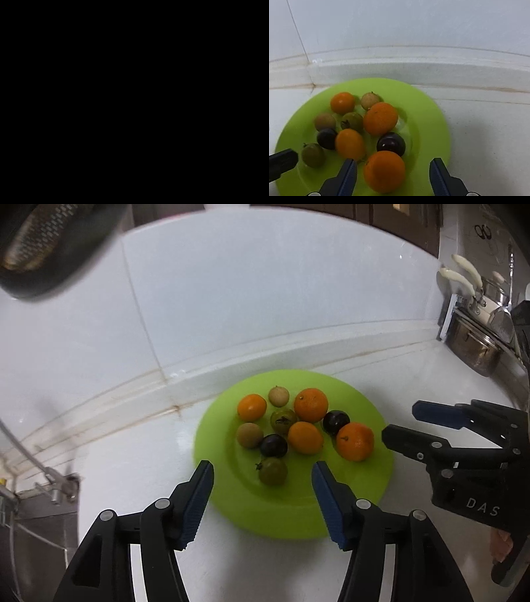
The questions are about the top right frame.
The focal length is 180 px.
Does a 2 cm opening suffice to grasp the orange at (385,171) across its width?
No.
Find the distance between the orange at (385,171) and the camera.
14.6 cm.
